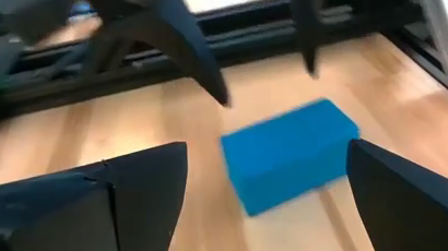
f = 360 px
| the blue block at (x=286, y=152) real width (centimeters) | 3.6 |
